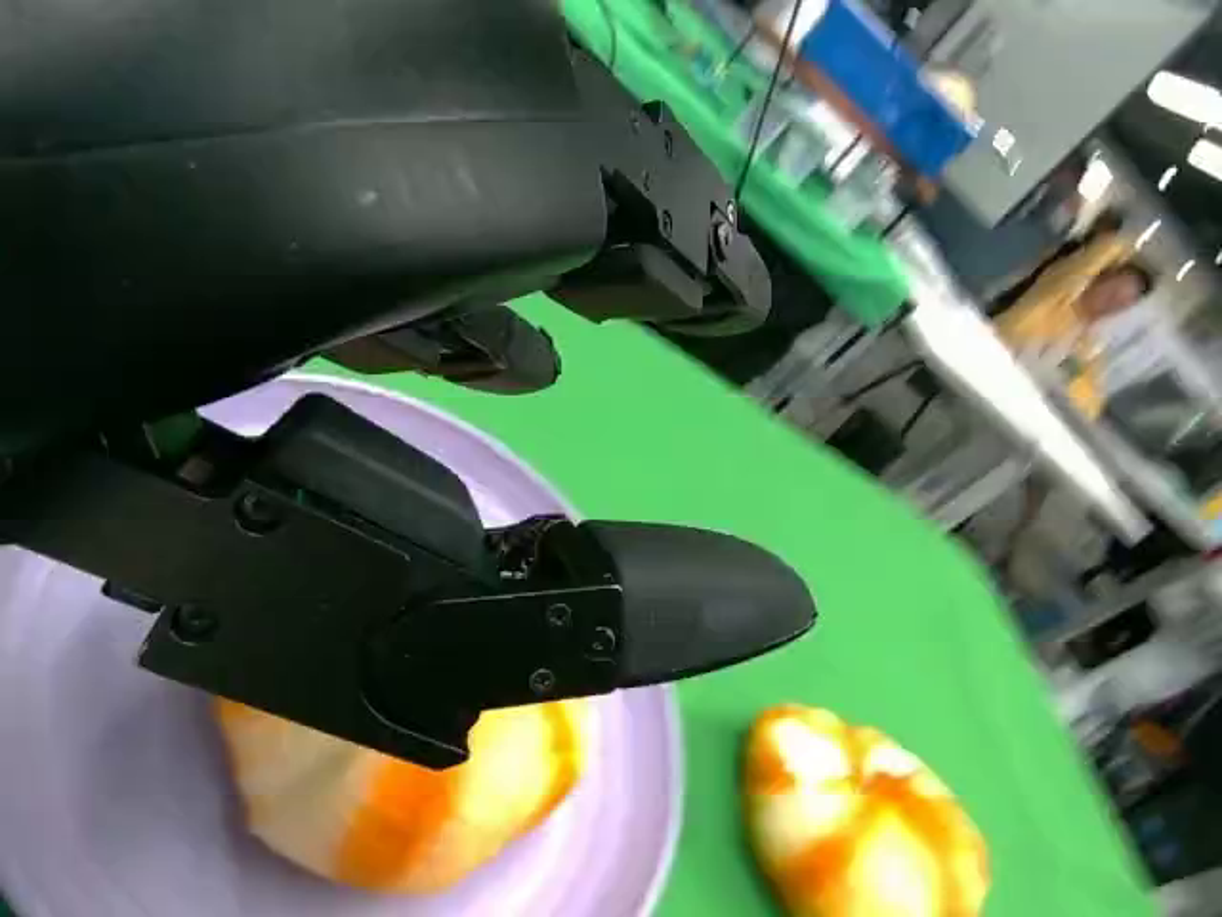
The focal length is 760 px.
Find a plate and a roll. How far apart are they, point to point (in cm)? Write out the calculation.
Plate: pixel (621, 812), depth: about 23.4 cm
Roll: pixel (392, 812), depth: about 15.9 cm
Gap across the image: about 6.0 cm
Depth gap = 23.4 - 15.9 = 7.5 cm
Distance = sqrt(gap across the image^2 + depth gap^2) = sqrt(6.0^2 + 7.5^2) = 9.6 cm
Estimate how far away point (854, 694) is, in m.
0.389
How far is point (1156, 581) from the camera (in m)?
2.415
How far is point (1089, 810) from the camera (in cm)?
47.8
